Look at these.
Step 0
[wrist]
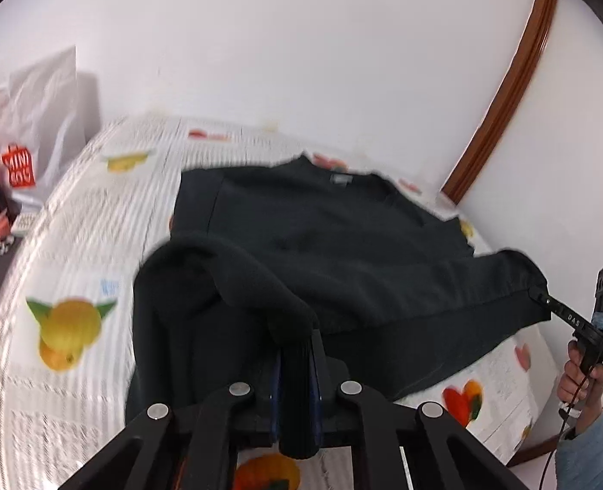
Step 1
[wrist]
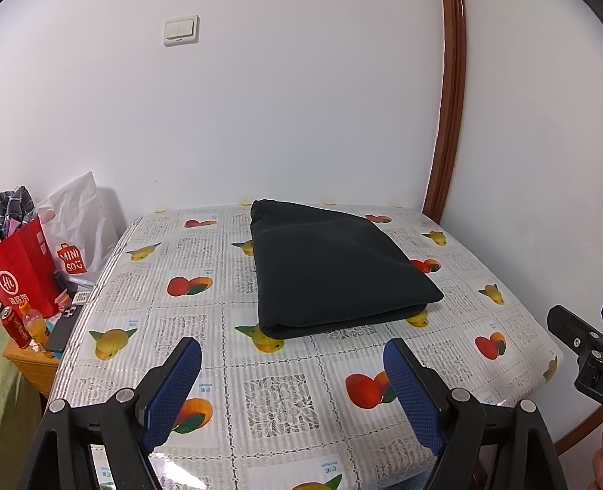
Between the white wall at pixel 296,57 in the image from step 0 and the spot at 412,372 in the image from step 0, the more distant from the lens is the white wall at pixel 296,57 in the image from step 0.
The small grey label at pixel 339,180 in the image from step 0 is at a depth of 42 cm.
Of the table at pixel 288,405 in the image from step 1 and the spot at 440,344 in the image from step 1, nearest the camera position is the table at pixel 288,405 in the image from step 1.
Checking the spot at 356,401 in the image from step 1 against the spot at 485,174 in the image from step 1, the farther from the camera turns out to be the spot at 485,174 in the image from step 1.
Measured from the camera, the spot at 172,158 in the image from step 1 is 63 cm away.
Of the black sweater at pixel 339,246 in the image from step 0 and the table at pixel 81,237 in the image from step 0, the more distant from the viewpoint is the black sweater.
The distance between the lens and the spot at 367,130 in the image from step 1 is 72 cm.
